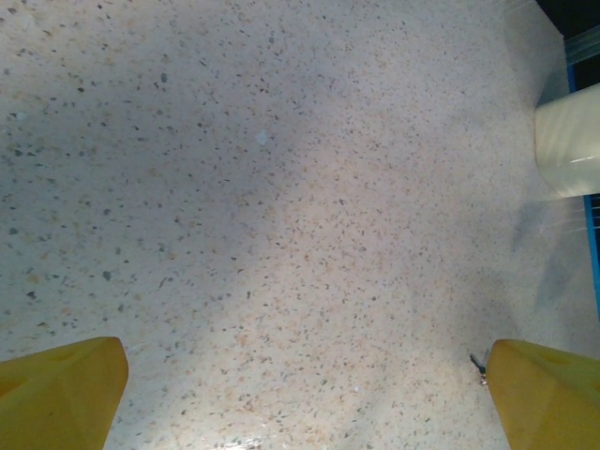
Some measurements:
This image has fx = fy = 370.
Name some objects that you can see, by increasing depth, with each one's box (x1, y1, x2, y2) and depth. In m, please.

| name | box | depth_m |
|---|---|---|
| white cylindrical container | [535, 84, 600, 197] | 0.485 |
| blue crate | [567, 66, 600, 321] | 0.665 |

